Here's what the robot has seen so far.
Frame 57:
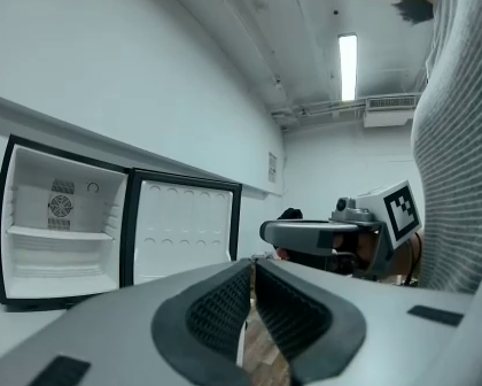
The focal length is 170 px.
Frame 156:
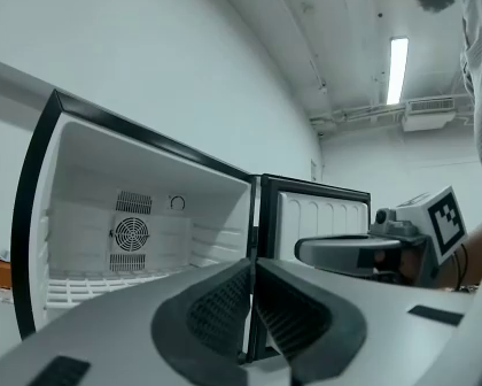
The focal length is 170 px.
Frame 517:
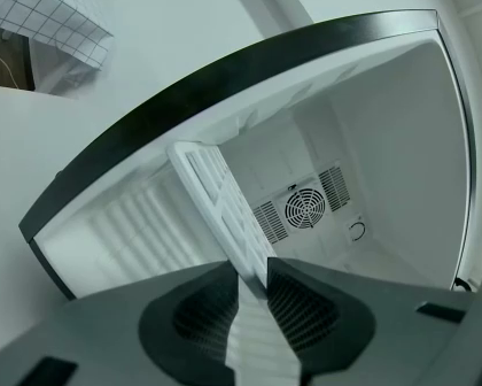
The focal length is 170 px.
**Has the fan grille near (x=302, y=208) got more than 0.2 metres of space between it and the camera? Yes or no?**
yes

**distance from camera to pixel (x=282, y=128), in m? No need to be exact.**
0.3 metres

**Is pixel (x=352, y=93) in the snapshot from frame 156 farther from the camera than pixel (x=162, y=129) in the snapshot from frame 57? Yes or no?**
yes

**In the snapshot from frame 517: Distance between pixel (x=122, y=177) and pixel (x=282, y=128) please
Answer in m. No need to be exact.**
0.3 metres

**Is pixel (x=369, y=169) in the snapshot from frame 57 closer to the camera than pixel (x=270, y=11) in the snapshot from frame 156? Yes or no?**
no

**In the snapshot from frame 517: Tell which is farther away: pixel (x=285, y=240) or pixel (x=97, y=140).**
pixel (x=285, y=240)

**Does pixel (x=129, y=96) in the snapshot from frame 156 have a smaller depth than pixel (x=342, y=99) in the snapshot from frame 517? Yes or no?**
no

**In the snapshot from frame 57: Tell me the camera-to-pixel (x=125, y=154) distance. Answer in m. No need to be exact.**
1.1 metres

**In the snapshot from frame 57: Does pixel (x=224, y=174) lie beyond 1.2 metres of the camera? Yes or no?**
yes

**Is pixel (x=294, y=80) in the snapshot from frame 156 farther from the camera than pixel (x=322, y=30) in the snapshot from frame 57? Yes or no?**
yes

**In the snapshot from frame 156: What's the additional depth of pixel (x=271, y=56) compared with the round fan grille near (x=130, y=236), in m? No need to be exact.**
1.5 metres

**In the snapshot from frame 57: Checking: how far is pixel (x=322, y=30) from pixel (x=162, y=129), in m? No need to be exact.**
2.3 metres

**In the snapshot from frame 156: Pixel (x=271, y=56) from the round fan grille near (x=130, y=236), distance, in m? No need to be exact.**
2.5 metres

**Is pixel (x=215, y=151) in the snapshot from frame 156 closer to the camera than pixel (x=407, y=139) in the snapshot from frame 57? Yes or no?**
yes

